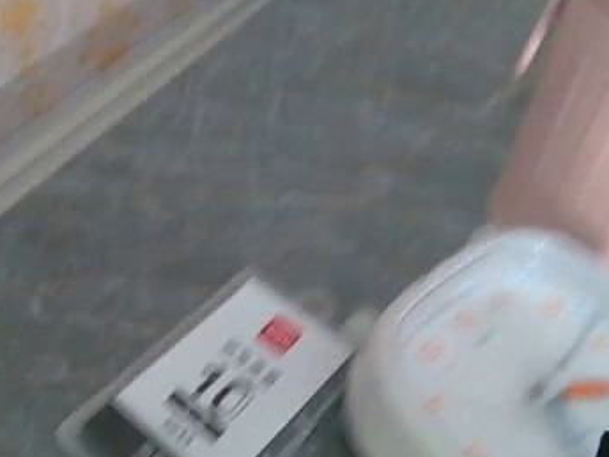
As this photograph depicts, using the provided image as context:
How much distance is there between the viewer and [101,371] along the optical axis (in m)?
0.231

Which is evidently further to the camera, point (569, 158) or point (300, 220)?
point (300, 220)

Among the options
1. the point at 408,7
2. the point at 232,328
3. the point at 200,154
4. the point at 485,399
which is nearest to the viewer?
the point at 485,399

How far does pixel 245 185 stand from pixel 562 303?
13.8 cm

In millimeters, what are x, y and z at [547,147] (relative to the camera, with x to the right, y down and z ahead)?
(86, -29, 256)

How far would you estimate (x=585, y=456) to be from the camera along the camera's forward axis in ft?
0.635

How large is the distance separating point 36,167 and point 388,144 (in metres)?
0.162

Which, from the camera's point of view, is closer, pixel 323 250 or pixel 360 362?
pixel 360 362

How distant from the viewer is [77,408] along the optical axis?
0.723 ft

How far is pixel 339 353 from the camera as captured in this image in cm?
23.3

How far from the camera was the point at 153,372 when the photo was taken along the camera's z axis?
220 mm

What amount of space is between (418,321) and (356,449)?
1.87 inches

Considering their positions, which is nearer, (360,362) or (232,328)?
(360,362)

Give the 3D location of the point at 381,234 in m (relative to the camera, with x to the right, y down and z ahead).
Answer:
(0.031, 0.002, 0.289)

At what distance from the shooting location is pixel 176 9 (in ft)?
1.559

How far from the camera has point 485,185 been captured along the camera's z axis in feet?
1.041

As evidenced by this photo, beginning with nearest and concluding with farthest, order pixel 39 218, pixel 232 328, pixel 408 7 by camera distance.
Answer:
1. pixel 232 328
2. pixel 39 218
3. pixel 408 7

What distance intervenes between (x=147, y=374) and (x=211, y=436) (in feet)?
0.097

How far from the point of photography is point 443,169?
0.322 metres

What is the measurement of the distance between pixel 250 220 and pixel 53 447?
11.9 centimetres

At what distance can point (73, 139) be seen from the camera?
0.314m

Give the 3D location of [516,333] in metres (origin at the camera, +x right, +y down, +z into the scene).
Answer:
(0.062, 0.031, 0.215)

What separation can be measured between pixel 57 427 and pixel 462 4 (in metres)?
0.347
